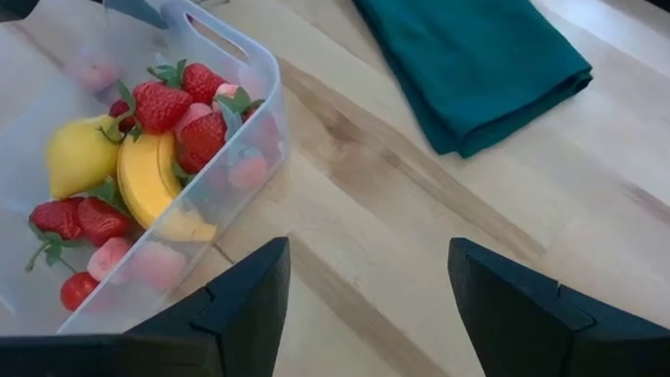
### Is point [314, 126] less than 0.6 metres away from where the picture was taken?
yes

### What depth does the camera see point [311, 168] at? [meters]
0.270 metres

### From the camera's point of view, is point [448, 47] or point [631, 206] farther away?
point [448, 47]

